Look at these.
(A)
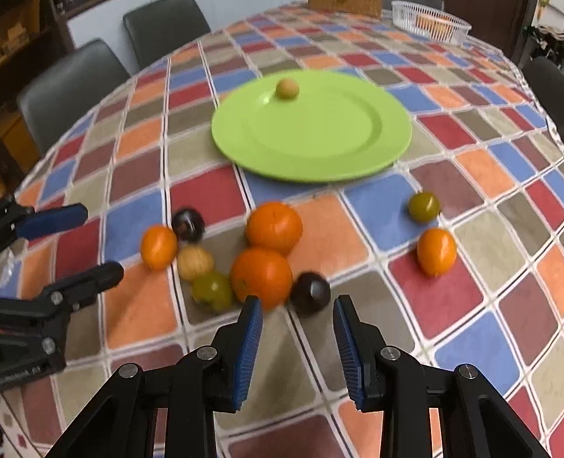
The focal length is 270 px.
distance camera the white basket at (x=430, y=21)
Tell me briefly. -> Depth: 0.494 m.
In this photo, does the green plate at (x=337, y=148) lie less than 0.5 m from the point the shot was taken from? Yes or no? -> Yes.
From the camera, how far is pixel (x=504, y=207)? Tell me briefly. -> 0.213 m.
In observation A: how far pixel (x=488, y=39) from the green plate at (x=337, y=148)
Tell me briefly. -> 2.406 m
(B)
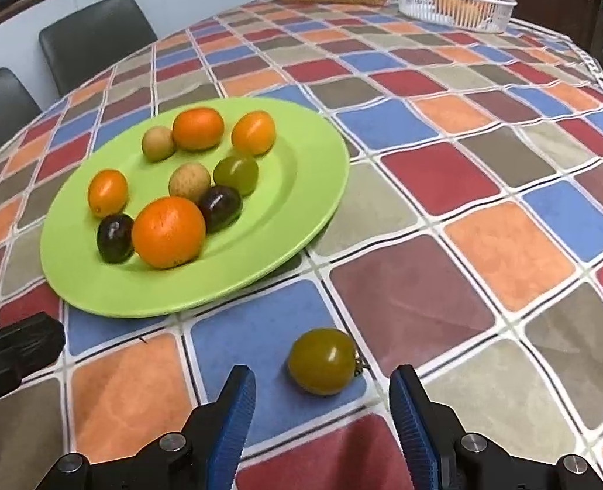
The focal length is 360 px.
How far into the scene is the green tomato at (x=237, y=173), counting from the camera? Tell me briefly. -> Looks like 0.214 m.
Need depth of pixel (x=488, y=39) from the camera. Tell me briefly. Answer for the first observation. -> Looks like 1.270 m.
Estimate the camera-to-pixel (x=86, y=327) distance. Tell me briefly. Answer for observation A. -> It's 0.176 m away.
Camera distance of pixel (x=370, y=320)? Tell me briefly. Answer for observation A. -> 0.171 m from the camera.
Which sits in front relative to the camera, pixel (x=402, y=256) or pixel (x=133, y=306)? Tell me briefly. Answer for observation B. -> Should be pixel (x=133, y=306).
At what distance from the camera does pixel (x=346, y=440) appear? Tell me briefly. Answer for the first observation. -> Close to 0.127 m.
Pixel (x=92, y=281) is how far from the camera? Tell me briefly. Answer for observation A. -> Maybe 0.123 m.
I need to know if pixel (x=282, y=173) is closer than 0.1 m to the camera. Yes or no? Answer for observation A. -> No.
